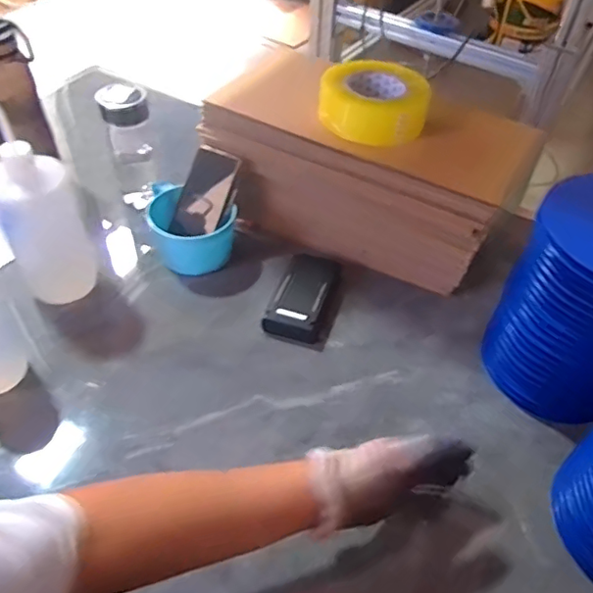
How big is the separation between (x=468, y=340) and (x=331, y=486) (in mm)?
334

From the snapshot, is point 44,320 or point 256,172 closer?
point 44,320

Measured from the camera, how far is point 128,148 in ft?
2.640

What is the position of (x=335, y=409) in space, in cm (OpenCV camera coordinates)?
(4.5, 12.7, 63.0)

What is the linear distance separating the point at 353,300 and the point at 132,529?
416 millimetres

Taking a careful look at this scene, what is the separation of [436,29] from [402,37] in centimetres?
7.9

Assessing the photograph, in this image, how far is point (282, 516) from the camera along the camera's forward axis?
0.441 m

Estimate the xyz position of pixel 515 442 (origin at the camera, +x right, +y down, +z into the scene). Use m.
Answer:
(0.248, 0.166, 0.617)

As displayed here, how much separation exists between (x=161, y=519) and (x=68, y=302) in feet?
1.311

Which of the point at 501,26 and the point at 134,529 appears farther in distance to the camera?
the point at 501,26

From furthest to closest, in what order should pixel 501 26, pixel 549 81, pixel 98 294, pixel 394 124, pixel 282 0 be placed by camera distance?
1. pixel 282 0
2. pixel 501 26
3. pixel 549 81
4. pixel 98 294
5. pixel 394 124

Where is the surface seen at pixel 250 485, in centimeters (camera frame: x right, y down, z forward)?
(-3.5, 14.5, 43.3)

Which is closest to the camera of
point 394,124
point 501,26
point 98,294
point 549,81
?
point 394,124

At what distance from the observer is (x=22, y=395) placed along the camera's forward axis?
63.4 centimetres

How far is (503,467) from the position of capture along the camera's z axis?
598 millimetres

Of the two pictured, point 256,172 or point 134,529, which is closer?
point 134,529

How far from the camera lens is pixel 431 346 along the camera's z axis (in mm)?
700

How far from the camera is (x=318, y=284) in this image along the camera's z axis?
731 millimetres

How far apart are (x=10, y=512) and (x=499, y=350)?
1.691 ft

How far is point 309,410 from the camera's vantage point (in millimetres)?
631

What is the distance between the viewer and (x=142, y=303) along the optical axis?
28.40 inches

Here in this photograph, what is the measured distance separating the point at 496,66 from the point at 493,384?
0.733m

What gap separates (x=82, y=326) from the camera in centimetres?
69.4
